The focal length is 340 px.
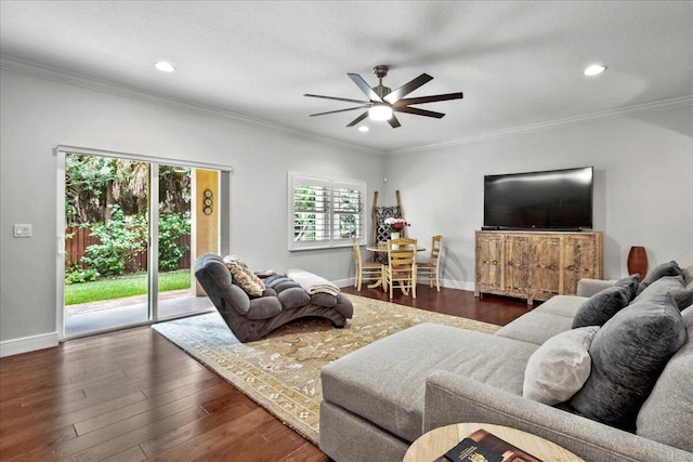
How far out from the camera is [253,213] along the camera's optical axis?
5.05 metres

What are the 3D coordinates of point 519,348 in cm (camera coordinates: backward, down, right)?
(-194, 67, 98)

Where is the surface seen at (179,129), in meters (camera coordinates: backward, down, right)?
(-4.31, -1.29, -2.12)

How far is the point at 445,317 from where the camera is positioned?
4281 millimetres

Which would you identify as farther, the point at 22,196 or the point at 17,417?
the point at 22,196

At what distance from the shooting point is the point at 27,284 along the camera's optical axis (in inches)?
130

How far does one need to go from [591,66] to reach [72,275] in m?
6.61

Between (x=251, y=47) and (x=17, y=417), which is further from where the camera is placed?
(x=251, y=47)

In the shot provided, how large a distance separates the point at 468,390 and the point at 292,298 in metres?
2.62

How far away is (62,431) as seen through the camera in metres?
2.01

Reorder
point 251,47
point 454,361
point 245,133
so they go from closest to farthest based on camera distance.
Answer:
point 454,361
point 251,47
point 245,133

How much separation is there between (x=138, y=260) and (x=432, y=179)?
17.0 feet

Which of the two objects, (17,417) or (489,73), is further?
(489,73)

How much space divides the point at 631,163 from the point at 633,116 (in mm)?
637

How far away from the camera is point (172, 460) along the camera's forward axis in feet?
5.80

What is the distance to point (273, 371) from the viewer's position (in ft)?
8.93

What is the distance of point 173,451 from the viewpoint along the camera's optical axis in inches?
72.0

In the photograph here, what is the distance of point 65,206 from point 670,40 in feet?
19.3

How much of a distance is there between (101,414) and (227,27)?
2.90 m

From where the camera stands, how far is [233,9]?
2453mm

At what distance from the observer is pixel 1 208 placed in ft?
10.4

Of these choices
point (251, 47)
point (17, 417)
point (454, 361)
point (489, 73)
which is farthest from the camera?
point (489, 73)

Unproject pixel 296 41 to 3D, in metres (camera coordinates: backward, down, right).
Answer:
(-2.89, -1.61, -0.43)
